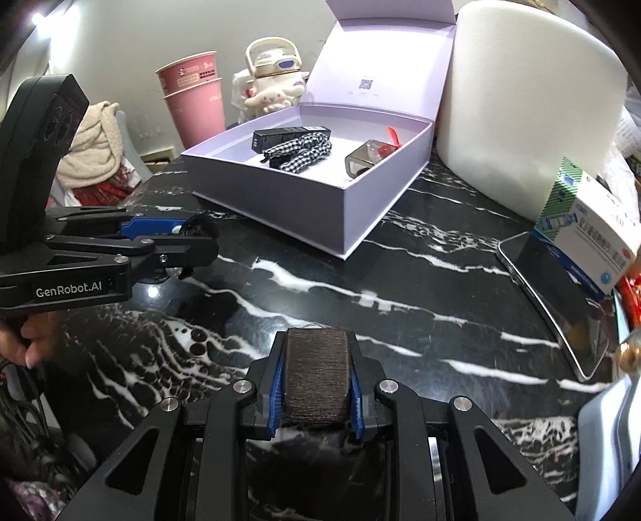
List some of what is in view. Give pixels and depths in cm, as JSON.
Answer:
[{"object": "brown block", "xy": [315, 373], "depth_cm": 8.7}, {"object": "table", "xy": [401, 280], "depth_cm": 16.5}]

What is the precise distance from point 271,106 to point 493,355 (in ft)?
1.388

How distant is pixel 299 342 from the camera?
0.097m

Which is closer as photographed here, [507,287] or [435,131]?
[507,287]

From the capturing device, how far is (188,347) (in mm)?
142

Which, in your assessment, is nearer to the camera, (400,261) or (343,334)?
(343,334)

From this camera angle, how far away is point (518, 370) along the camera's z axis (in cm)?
10.9

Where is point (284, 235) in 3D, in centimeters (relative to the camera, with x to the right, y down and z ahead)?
(-2.7, -3.2, 20.5)

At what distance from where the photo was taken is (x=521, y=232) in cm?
19.0

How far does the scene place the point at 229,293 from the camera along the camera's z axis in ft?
0.556

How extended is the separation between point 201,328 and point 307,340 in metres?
0.092

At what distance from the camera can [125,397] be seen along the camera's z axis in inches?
4.55

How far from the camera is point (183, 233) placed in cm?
14.3

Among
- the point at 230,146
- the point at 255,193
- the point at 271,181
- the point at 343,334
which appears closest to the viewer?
the point at 343,334

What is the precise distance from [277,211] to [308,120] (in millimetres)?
259

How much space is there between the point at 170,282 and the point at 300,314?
4.60 inches

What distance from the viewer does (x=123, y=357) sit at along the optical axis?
0.446 feet

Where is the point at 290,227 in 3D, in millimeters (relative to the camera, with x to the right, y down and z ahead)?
(-21, -37, 198)
